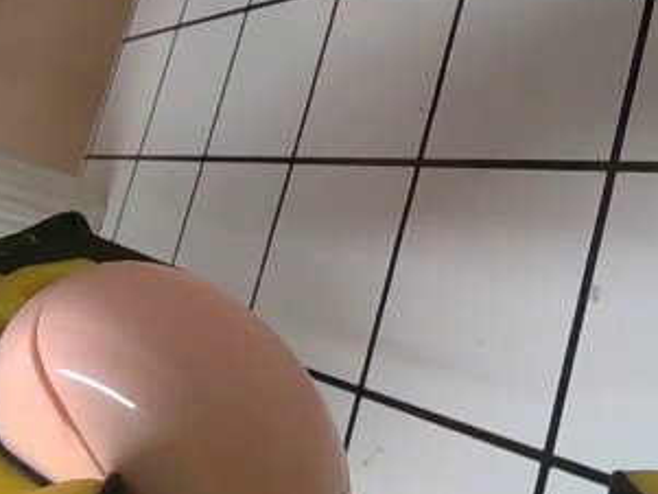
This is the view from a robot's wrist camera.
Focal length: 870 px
the spot at (339, 95) or the spot at (545, 418) nearer to camera
a: the spot at (545, 418)
b: the spot at (339, 95)
a: the spot at (545, 418)
Need depth of the spot at (202, 320) from the camera.
a: 9 centimetres
b: 37 centimetres
c: 19 centimetres
a: 9 centimetres
Looking at this photo, what's the depth of the spot at (116, 71)?
a: 217 centimetres
b: 149 centimetres
c: 70 centimetres
d: 102 centimetres
c: 70 centimetres
From the camera, how far is the spot at (569, 3)?
a: 33 centimetres
b: 52 centimetres
c: 21 centimetres
d: 82 centimetres
a: 33 centimetres
What distance is the spot at (604, 202) from the camera at?
a: 15 centimetres
b: 58 centimetres
c: 7 centimetres
d: 29 centimetres
d: 29 centimetres
Report the depth value at the spot at (492, 40).
a: 10 centimetres
b: 36 centimetres
c: 67 centimetres
d: 19 centimetres
b: 36 centimetres
Straight-line distance, the spot at (569, 3) to the spot at (604, 202)?
a: 16 centimetres
b: 5 centimetres
c: 9 centimetres
d: 2 centimetres
c: 9 centimetres
